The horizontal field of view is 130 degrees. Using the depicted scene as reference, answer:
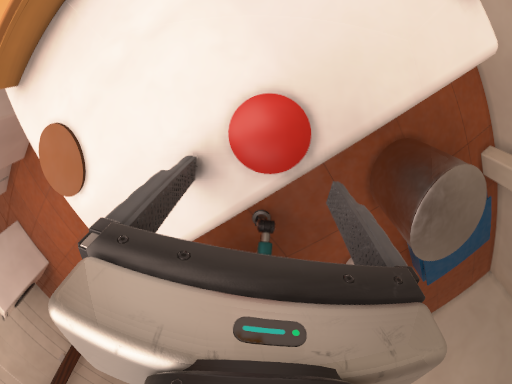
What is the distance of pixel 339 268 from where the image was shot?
7.7cm

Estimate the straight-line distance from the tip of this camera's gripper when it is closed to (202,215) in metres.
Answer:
0.08

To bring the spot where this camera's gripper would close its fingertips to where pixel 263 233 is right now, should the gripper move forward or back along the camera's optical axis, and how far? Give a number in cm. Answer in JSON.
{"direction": "forward", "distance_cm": 73.2}

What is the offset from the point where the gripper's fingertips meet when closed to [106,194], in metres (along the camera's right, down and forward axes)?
(-0.186, 0.014, 0.020)

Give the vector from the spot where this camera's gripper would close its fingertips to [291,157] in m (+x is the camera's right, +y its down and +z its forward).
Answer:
(0.023, -0.018, -0.021)

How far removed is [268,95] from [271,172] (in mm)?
66

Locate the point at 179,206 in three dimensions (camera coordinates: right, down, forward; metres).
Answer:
(-0.080, 0.015, 0.227)

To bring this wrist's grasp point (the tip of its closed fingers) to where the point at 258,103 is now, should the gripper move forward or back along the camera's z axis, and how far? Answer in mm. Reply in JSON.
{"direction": "back", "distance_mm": 38}

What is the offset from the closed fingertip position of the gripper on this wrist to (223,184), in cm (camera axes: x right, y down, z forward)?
(-3.8, 0.4, 0.6)

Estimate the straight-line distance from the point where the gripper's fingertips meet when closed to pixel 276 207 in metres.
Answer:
0.98

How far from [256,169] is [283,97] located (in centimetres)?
6.6

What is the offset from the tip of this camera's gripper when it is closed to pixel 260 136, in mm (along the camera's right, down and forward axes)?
(-3, -34, -30)

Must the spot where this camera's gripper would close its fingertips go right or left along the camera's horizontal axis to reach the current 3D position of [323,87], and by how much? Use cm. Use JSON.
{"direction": "right", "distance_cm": 5.0}

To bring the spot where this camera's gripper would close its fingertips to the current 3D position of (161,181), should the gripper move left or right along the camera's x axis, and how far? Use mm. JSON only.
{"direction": "left", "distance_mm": 70}

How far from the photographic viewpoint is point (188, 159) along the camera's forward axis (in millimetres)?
188

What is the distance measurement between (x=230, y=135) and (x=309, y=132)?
6.6cm

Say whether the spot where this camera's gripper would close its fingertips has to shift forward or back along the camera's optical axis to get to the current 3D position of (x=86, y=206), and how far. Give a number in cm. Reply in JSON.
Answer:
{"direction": "forward", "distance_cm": 3.0}

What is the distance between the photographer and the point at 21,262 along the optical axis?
1.32 metres

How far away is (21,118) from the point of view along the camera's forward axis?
0.19m

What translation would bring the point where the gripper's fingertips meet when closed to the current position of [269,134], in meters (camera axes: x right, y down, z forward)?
(0.004, -0.035, -0.031)
